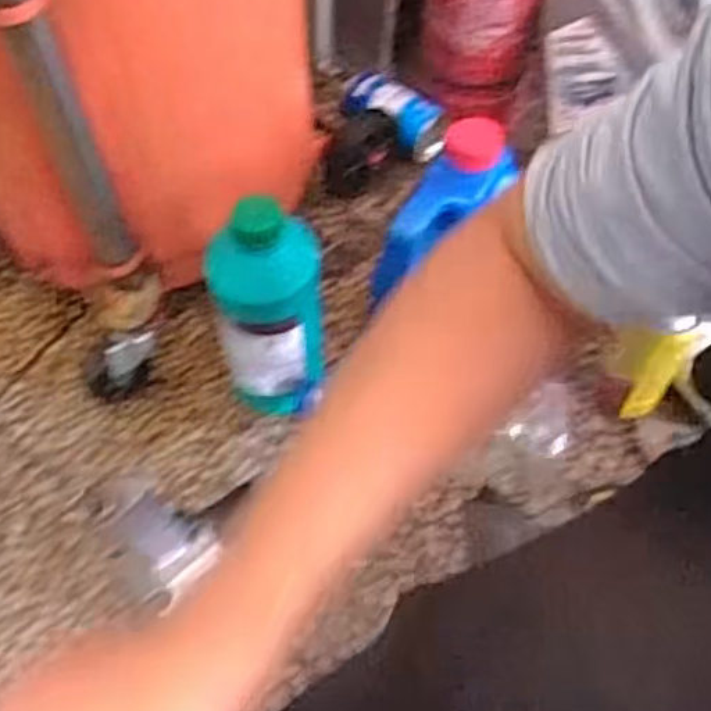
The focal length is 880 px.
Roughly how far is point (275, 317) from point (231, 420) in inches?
6.85

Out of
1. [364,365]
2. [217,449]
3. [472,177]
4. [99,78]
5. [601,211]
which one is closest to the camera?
[601,211]

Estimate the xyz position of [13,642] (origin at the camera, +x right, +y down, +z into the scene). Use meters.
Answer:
(-0.301, 0.250, 0.764)

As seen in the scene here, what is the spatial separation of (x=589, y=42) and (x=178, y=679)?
752 mm

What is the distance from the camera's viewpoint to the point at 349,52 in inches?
41.97

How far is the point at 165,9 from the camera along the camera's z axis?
0.64 meters

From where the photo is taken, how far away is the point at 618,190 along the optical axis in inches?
13.56

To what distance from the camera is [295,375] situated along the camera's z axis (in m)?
0.82

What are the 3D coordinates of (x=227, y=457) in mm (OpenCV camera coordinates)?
(-125, 97, 846)

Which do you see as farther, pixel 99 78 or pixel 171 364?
pixel 171 364

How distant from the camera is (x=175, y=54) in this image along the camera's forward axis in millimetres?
674

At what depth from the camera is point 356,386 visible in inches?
16.22

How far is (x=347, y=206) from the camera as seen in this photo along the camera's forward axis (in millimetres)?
1005

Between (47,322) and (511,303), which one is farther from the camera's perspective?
(47,322)

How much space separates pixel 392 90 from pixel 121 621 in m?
0.65

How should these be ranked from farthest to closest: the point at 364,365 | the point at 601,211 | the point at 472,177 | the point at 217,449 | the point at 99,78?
the point at 217,449, the point at 472,177, the point at 99,78, the point at 364,365, the point at 601,211

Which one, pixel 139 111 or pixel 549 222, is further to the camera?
pixel 139 111

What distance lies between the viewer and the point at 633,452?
2.806ft

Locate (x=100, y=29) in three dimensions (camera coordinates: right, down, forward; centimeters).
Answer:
(-18.3, -23.4, 60.8)

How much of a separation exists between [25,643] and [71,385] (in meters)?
0.26

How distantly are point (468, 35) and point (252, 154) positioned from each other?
0.29 meters

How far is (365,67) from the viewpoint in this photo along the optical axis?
1.08 meters
